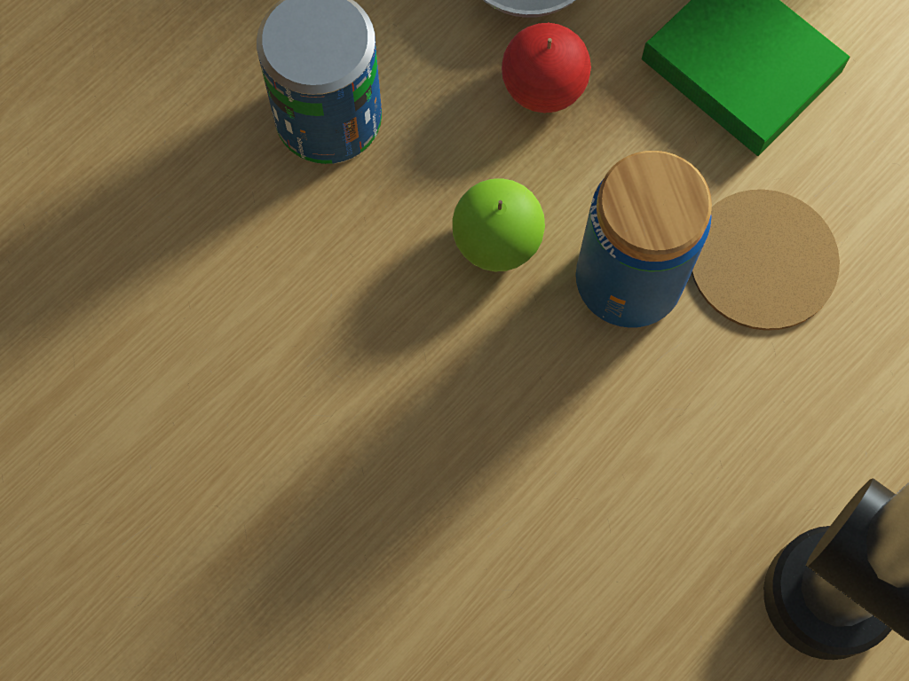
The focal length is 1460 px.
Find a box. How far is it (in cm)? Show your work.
Location: (746, 64)
Endpoints: (684, 6), (805, 107)
Apparent size = √((805 - 684)² + (107 - 6)²) = 158 px
Physical size ≈ 11.0 cm
Depth = focal length × physical size / apparent size = 1460 × 11.0 / 158 = 101.6 cm
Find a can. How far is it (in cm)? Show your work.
Location: (321, 77)
Endpoints: (265, 85), (377, 75)
Apparent size = √((377 - 265)² + (85 - 75)²) = 112 px
Physical size ≈ 7.1 cm
Depth = focal length × physical size / apparent size = 1460 × 7.1 / 112 = 92.6 cm
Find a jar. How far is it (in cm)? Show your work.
Location: (643, 238)
Endpoints: (588, 214), (695, 262)
Apparent size = √((695 - 588)² + (262 - 214)²) = 117 px
Physical size ≈ 6.9 cm
Depth = focal length × physical size / apparent size = 1460 × 6.9 / 117 = 86.1 cm
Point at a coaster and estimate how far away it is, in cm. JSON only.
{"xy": [767, 260], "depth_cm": 97.7}
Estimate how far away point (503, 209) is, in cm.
93.1
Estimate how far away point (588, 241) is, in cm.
89.4
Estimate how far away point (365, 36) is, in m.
0.91
